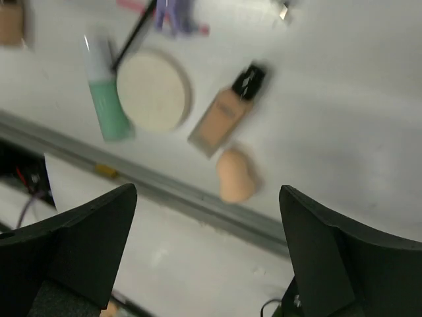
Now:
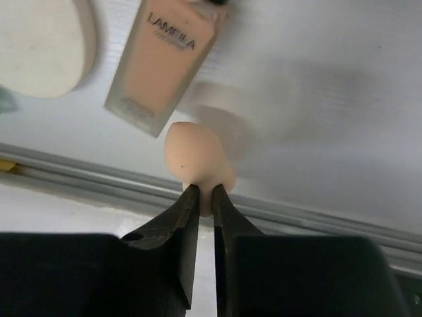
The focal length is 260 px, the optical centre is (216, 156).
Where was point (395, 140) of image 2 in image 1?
[346, 183]
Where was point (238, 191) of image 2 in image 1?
[251, 207]
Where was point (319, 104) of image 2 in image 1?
[300, 155]
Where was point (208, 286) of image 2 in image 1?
[220, 293]
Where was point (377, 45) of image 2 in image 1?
[327, 127]
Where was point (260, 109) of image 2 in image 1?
[267, 154]
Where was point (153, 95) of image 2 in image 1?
[212, 137]
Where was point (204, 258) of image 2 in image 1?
[222, 261]
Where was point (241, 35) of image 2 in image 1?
[260, 115]
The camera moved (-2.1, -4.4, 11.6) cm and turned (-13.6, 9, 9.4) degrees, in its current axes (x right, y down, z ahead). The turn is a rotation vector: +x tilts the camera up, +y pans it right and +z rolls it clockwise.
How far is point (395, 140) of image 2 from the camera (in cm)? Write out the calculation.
In image 1: (346, 183)
Lens distortion: small
Without the rotation = (346, 183) rotated by (13.6, -9, -9.4) degrees = (297, 104)
Shift in x = 297 − 395 = -98 px
Pixels from centre = 297 − 216 = 81 px
Depth = (focal length × move right − pixels from centre × move ahead) ÷ shift = (260 × (-2.1) − 81 × 11.6) ÷ (-98) = (-546 − 939.6) ÷ (-98) = -1485.6 ÷ (-98) = 15.2 cm
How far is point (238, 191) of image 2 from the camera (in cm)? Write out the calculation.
In image 1: (251, 207)
Lens distortion: small
Without the rotation = (251, 207) rotated by (13.6, -9, -9.4) degrees = (212, 142)
Shift in y = 142 − 191 = -49 px
Pixels from centre = 142 − 156 = -14 px
Depth = (focal length × move down − pixels from centre × move ahead) ÷ shift = (260 × (-4.4) − (-14) × 11.6) ÷ (-49) = (-1144 − (-162.4)) ÷ (-49) = -981.6 ÷ (-49) = 20.0 cm
